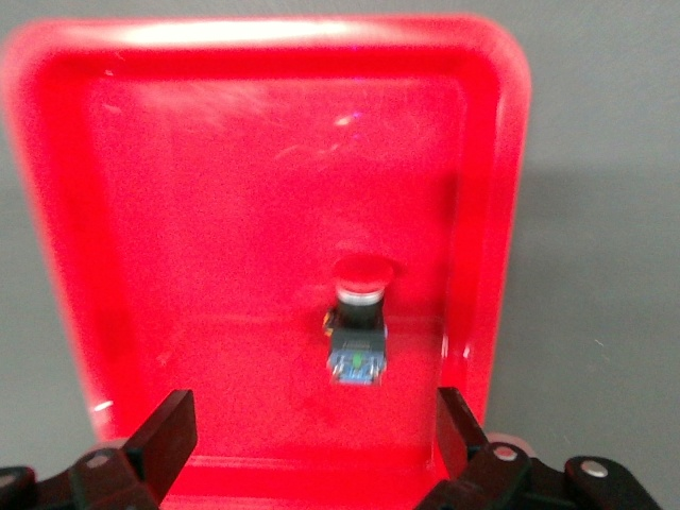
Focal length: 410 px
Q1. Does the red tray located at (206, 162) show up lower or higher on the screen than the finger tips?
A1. Higher

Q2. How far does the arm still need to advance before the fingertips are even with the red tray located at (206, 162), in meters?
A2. 0.091 meters

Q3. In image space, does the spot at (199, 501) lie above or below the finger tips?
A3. Below

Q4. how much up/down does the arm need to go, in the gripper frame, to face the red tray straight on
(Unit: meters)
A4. 0.113 meters up

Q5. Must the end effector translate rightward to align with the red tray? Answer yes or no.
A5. No

